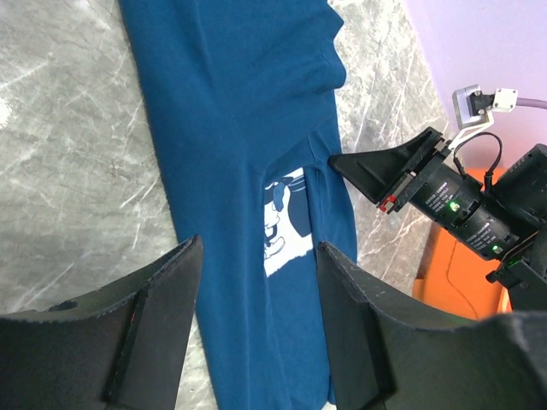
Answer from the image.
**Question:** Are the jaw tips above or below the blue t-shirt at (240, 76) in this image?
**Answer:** Below.

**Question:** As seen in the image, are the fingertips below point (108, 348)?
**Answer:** No.

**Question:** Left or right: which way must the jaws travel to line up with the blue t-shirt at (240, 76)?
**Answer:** Left.

